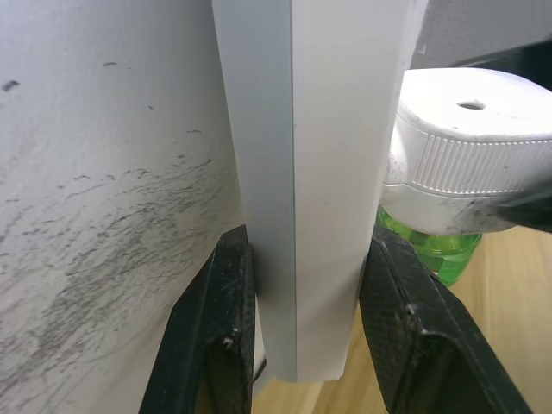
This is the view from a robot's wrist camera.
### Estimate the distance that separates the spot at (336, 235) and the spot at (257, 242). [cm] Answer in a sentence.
The direct distance between the spot at (336, 235) and the spot at (257, 242) works out to 1.8 centimeters.

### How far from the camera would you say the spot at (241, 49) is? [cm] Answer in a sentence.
The range from the camera to the spot at (241, 49) is 5.5 centimeters.

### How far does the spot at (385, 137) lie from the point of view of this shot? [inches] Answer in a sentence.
Seen from the camera, the spot at (385, 137) lies at a depth of 2.5 inches.

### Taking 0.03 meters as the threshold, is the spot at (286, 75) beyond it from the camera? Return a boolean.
True

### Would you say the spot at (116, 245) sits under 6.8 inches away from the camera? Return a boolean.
True

